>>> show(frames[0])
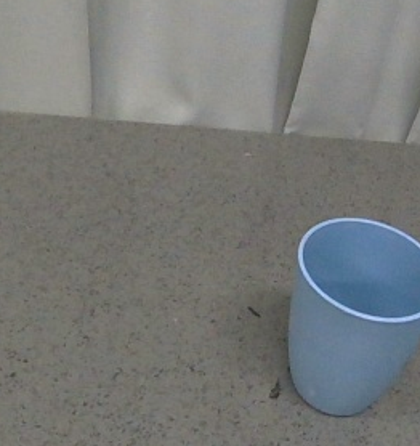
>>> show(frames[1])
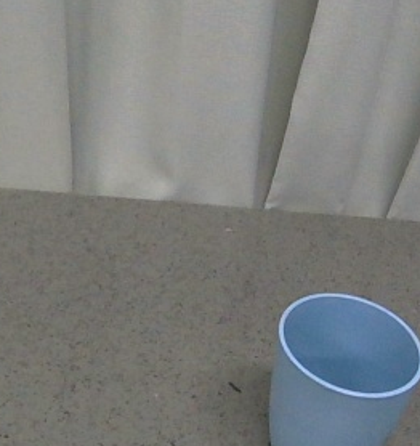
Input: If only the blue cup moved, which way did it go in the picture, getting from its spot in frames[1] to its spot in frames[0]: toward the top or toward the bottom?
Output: toward the top
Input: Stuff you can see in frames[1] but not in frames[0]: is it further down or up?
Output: up
